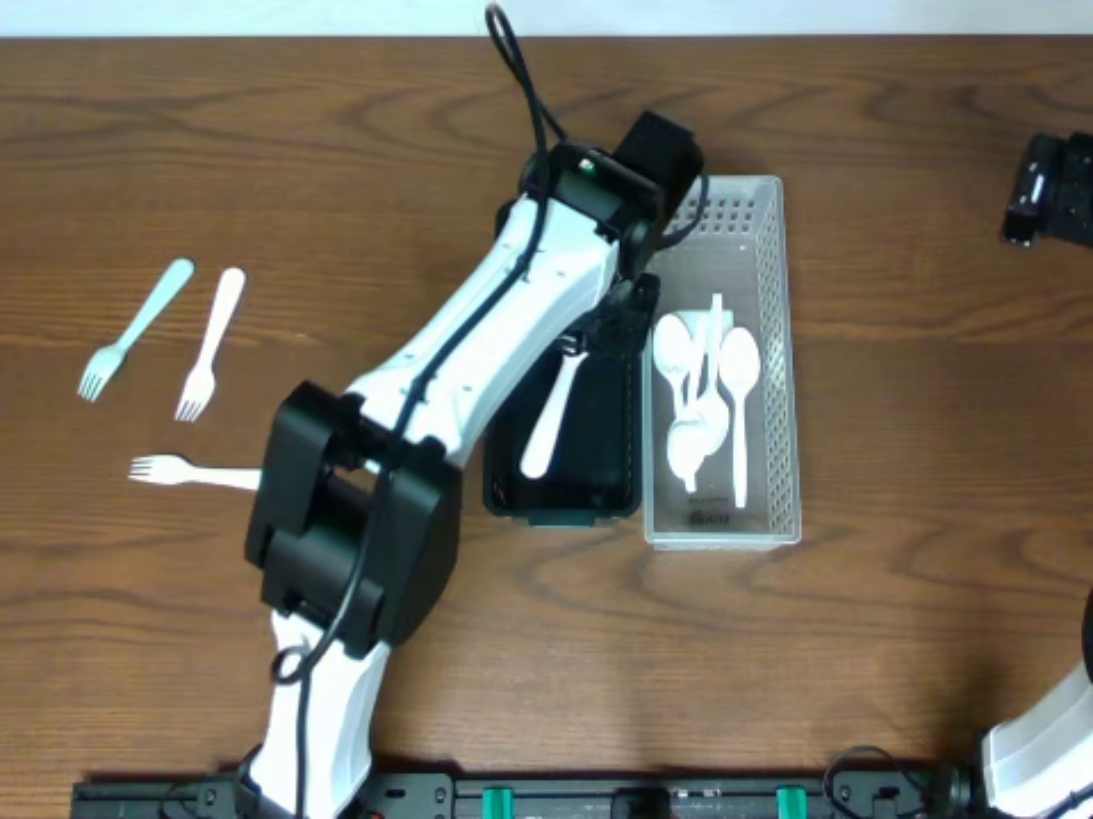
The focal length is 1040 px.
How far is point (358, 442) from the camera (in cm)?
51.0
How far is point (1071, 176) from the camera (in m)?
0.624
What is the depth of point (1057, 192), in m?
0.624
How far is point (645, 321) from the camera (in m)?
0.774
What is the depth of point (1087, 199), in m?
0.622
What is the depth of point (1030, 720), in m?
0.638
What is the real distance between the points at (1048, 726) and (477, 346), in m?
0.401
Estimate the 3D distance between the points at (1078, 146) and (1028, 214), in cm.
4.8
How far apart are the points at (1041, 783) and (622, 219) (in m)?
0.415
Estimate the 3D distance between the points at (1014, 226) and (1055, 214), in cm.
3.1
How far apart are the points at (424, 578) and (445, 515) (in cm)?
4.4
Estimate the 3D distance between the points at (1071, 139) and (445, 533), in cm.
44.1
